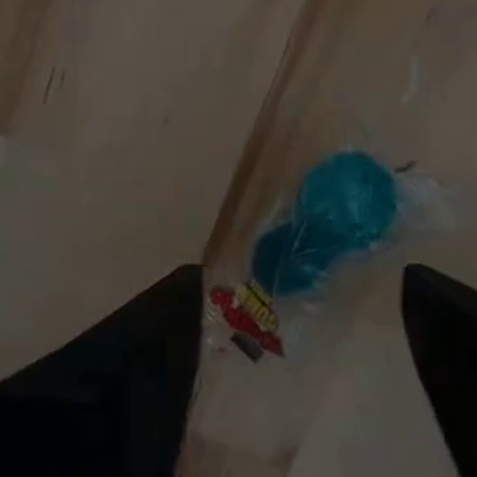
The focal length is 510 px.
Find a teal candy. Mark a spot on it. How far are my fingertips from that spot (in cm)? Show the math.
Where the fingertips would meet: pixel (307, 290), depth ≈ 11.0 cm
Teal candy: pixel (345, 204), depth ≈ 13.4 cm
Ahead = object depth - fingertip depth = 13.4 - 11.0 = 2.4 cm
Right of the fingertips ≈ 1.2 cm
Down from the fingertips ≈ -1.8 cm
Total distance = √(ahead² + right² + down²) = √(2.4² + 1.2² + (-1.8)²) = 3.2 cm
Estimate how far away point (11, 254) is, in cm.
14.9
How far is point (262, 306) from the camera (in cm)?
14.8
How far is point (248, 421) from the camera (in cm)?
15.1
